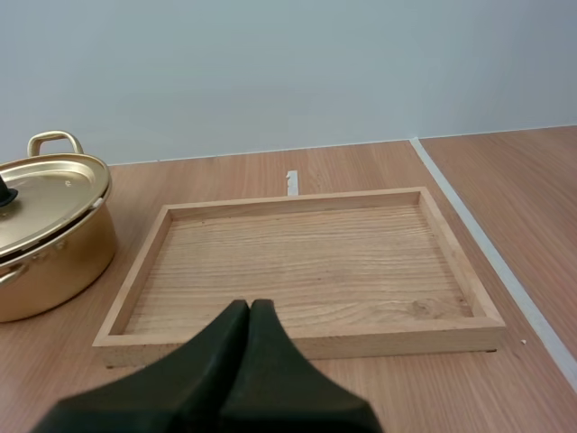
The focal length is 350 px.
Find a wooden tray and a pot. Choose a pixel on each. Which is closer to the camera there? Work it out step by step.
Wooden tray: at (367, 274), depth ≈ 27.6 cm
Pot: at (57, 229), depth ≈ 24.5 cm
Depths: 24.5 < 27.6
Answer: pot
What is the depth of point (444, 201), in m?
0.355
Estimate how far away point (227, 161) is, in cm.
47.2
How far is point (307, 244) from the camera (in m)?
0.311
